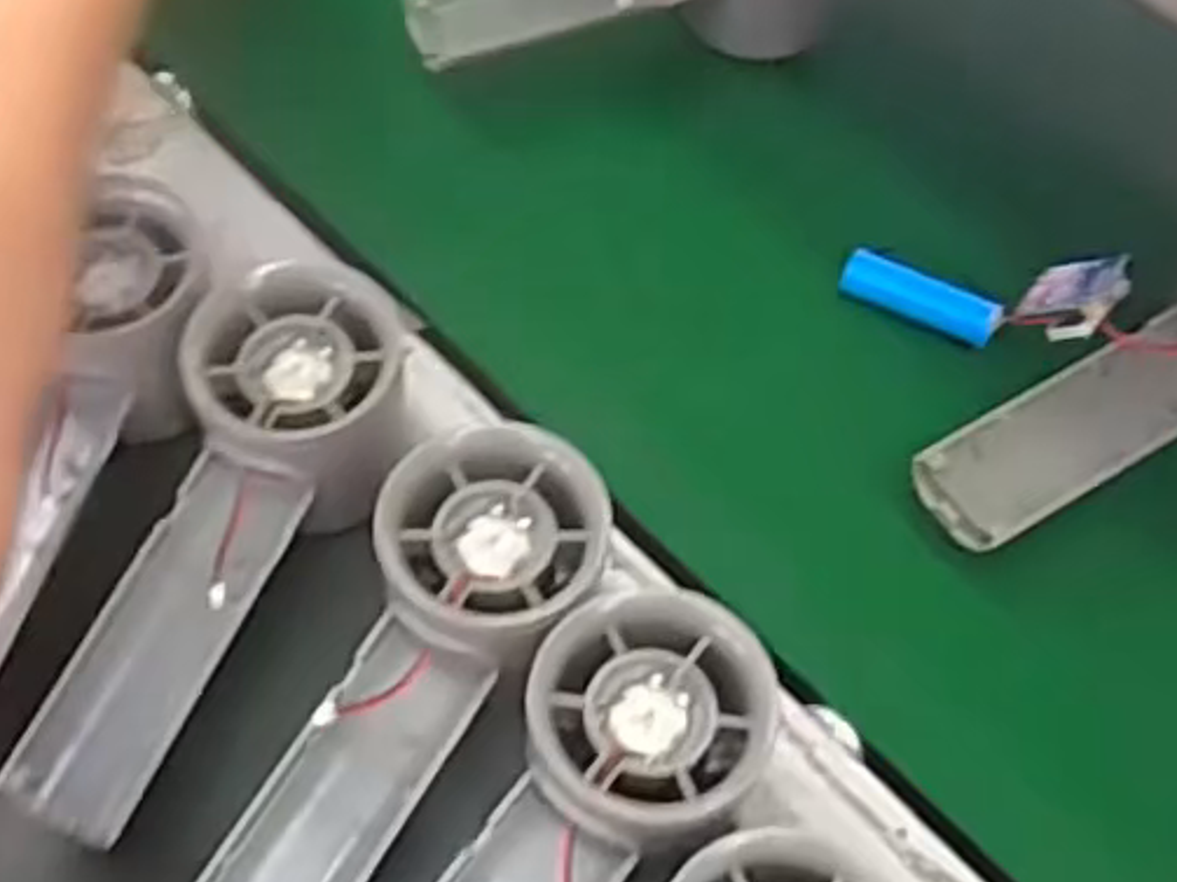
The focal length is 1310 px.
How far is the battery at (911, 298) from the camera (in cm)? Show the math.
Endpoints: (842, 268), (997, 331)
Actual size ~ 5.5 cm
Size in pixels = sqrt((997 - 842)**2 + (331 - 268)**2) = 167 px
Distance from the camera = focal length * actual size / size in pixels = 1310 * 5.5 / 167 = 43.1 cm
